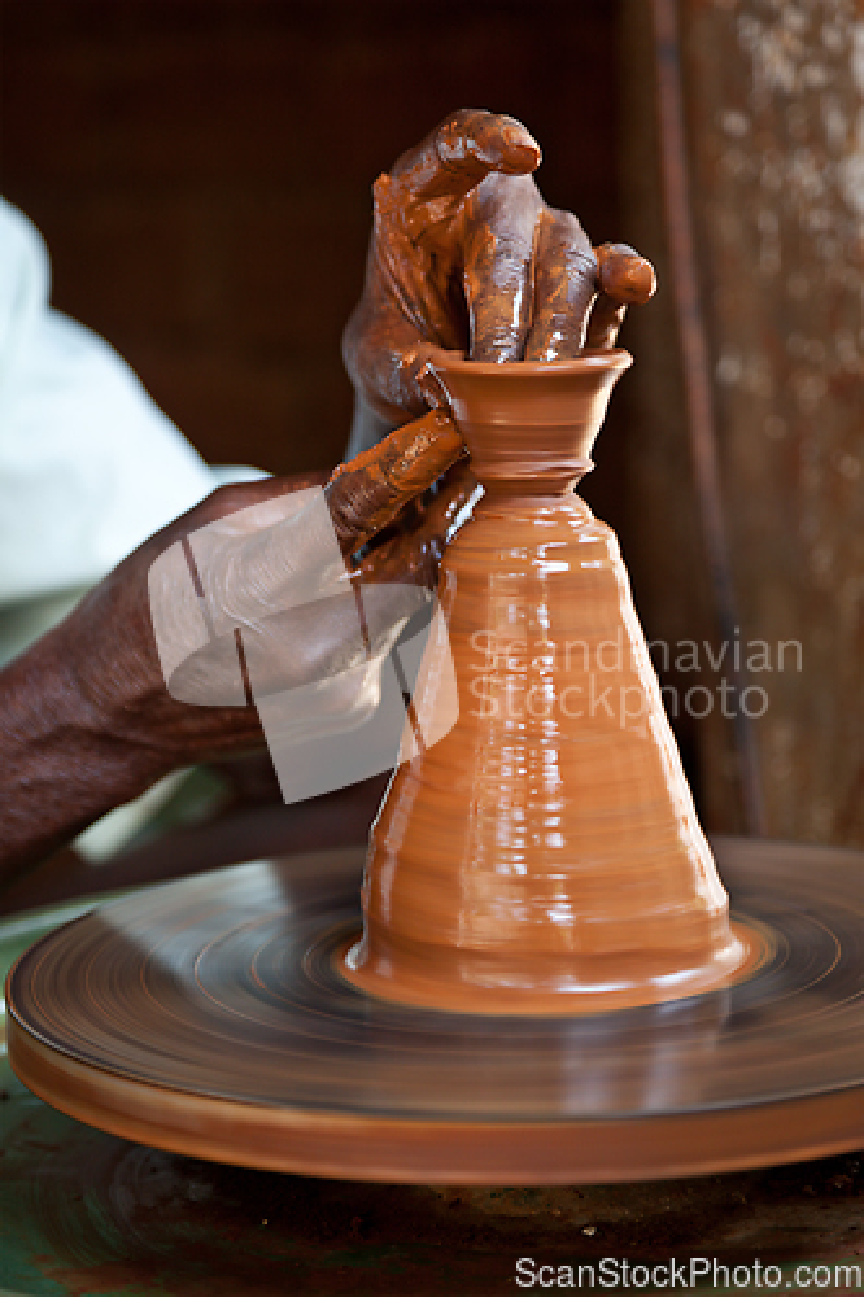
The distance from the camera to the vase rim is 36.5 in.
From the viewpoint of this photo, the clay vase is 37.3 in away.
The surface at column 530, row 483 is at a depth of 38.2 in.
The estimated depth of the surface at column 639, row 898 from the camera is 37.1 in.
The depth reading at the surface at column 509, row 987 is 36.7 in.
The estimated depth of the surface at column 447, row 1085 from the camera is 33.6 in.
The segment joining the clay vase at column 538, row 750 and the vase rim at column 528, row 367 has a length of 6.6 in.
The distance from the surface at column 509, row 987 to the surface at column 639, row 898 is 2.7 in.
